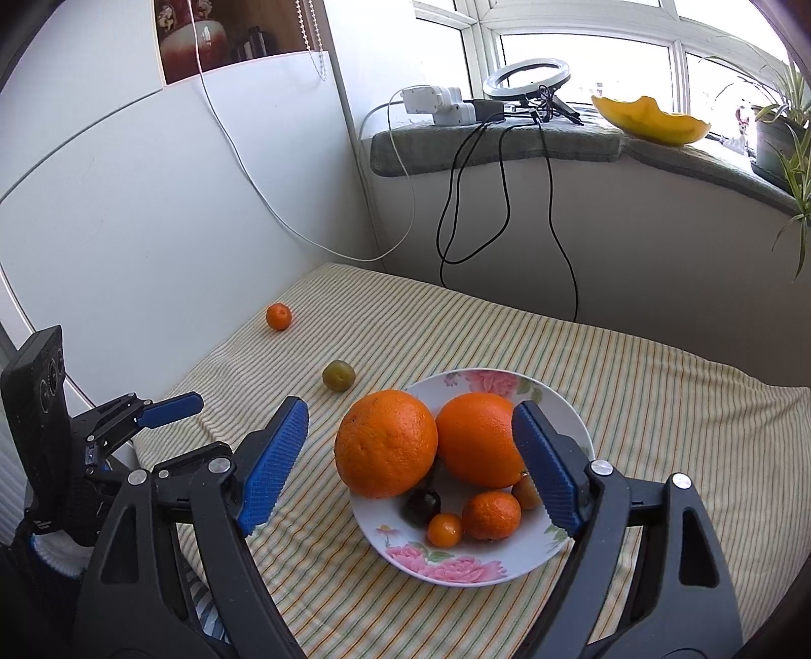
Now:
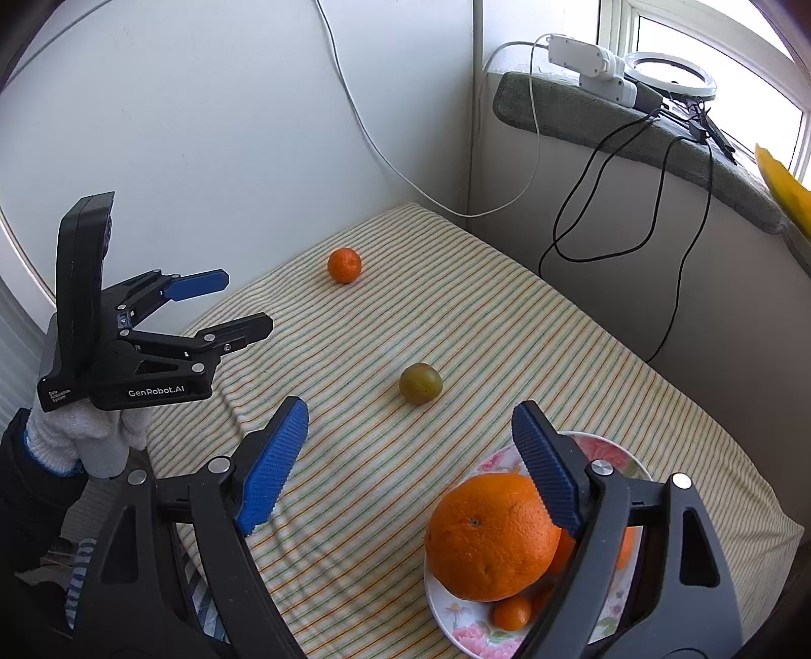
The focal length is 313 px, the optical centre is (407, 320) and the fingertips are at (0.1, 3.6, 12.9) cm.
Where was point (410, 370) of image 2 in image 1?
[329, 368]
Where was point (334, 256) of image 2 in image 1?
[269, 311]
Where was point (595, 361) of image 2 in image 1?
[484, 324]
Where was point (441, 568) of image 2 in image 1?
[347, 475]
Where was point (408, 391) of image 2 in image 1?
[330, 381]
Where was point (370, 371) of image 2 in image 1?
[305, 380]
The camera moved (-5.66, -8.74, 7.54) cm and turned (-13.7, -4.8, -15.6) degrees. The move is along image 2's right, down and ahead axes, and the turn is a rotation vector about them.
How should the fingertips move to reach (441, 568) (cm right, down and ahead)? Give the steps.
Match in image 1: (347, 475)
Lens distortion: too large to triangulate
Depth by eye ≈ 11.3 cm
Right of the camera ≈ 1.6 cm
Down from the camera ≈ 11.8 cm
From the fingertips = (right, down, depth) - fingertips = (1.6, 11.8, 11.3) - (0.1, 3.6, 12.9) = (1.5, 8.2, -1.6) cm
Would closing now pinch that exact spot? no
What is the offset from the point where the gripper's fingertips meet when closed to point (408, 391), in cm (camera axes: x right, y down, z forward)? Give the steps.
Match in image 1: (330, 381)
Lens distortion: small
Without the rotation = (330, 381) rotated by (13.7, 4.8, 15.6) degrees = (355, 287)
Shift in y = 287 - 391 = -104 px
Pixels from centre = 287 - 320 = -33 px
Depth = (focal length * move down - pixels from centre * move ahead) / shift = (313 * (-8.74) - (-33) * 7.54) / (-104) = (-2735.62 - (-248.82)) / (-104) = -2486.8 / (-104) = 23.9 cm
Right of the camera = (x - centre x) * depth / focal length = (408 - 407) * 23.9 / 313 = 0.1 cm
Down from the camera = (y - centre y) * depth / focal length = (391 - 320) * 23.9 / 313 = 5.4 cm
From the fingertips = (right, down, depth) - fingertips = (0.1, 5.4, 23.9) - (0.1, 3.6, 12.9) = (0.0, 1.8, 11.0) cm
Would closing now pinch that exact spot? no
